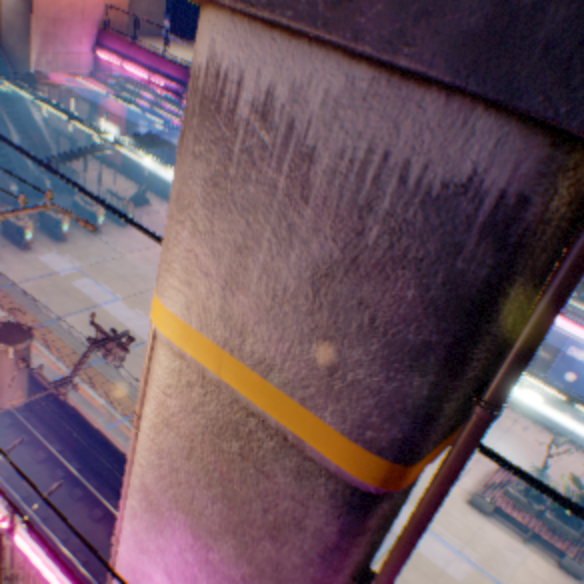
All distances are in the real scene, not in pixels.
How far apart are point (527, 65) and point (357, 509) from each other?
151 inches

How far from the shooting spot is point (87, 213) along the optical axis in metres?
31.5

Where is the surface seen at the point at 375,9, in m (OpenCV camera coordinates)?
(0.49, -1.79, 4.53)

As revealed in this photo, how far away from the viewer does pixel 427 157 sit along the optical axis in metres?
4.63

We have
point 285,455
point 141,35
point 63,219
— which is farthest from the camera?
point 141,35

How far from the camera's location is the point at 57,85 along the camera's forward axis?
92.4 feet

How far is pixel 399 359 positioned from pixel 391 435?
710mm

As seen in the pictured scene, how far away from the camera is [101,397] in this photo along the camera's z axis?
70.4ft

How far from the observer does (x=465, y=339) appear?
16.0 ft

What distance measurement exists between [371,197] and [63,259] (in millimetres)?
26372

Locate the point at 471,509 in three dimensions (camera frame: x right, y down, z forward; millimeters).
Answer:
(5928, 7428, 21787)

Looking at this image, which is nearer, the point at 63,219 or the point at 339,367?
the point at 339,367

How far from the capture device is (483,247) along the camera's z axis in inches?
180

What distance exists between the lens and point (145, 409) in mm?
7495

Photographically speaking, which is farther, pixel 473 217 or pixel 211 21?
pixel 211 21

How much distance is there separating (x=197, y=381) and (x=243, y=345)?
0.93 m

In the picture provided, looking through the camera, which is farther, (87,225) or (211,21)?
(87,225)

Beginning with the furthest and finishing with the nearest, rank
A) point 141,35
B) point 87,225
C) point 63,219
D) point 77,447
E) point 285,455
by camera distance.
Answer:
point 141,35, point 63,219, point 77,447, point 87,225, point 285,455

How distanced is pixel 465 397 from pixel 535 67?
267 centimetres

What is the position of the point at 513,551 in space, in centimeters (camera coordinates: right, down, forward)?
(694, 836, 2061)

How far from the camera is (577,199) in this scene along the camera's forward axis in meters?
4.81

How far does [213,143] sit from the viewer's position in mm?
5717

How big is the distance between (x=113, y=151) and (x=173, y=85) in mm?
13117
